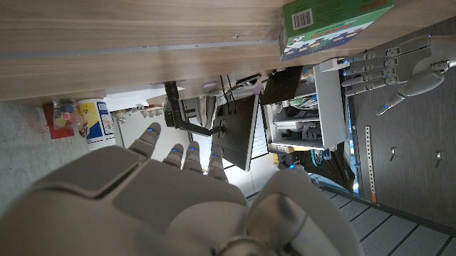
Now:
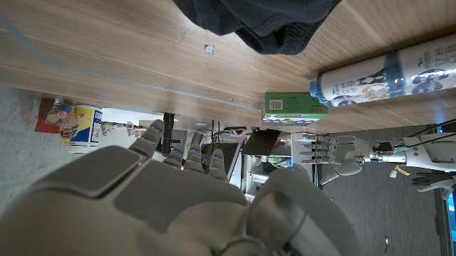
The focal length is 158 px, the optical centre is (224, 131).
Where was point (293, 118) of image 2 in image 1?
[329, 34]
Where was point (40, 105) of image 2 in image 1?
[44, 112]
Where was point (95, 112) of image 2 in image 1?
[98, 103]
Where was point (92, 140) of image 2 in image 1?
[106, 133]
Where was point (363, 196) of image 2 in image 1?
[408, 114]
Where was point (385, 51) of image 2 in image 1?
out of view
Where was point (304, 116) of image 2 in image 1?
[349, 25]
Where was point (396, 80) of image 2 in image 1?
out of view
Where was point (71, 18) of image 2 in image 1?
out of view
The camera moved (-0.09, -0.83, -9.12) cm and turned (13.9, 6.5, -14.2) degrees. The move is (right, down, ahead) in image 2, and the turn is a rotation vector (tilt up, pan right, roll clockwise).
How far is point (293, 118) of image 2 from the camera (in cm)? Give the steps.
Same point in image 1: (329, 34)
Lens distortion: small, but non-square pixels can throw off triangulation
Estimated depth ~ 44.7 cm
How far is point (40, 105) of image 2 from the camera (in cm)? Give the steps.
Same point in image 1: (44, 112)
Lens distortion: small
Without the rotation = (44, 112) rotated by (-13.9, -6.5, 14.2) degrees = (12, 99)
Shift in x = 12 - 40 = -28 px
Pixels from centre = 12 - 224 = -212 px
Depth = (focal length * move right - pixels from centre * move ahead) / shift = (158 * (-0.09) - (-212) * (-9.12)) / (-28) = (-14.22 - 1933.44) / (-28) = -1947.66 / (-28) = 69.6 cm
